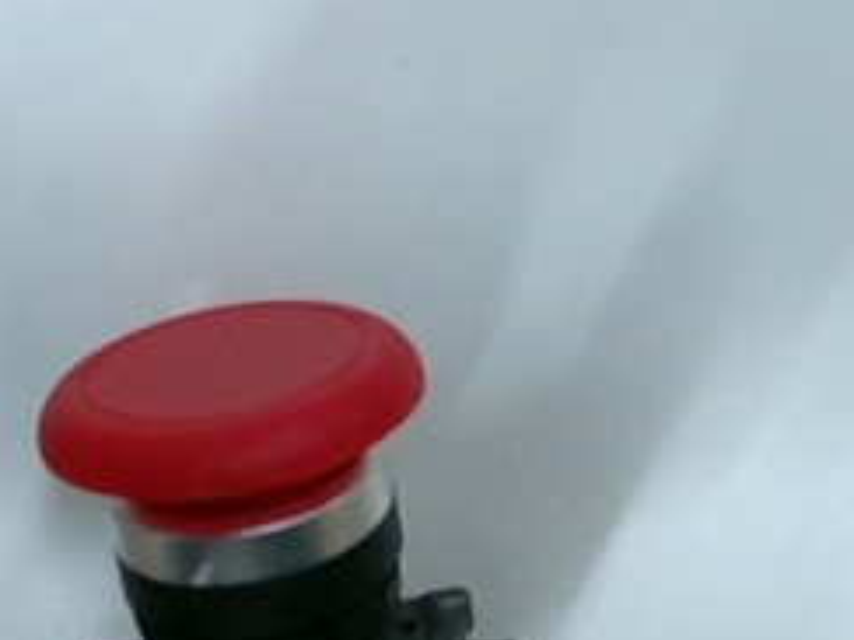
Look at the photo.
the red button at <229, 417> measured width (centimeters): 3.8
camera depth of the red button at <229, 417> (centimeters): 13.5
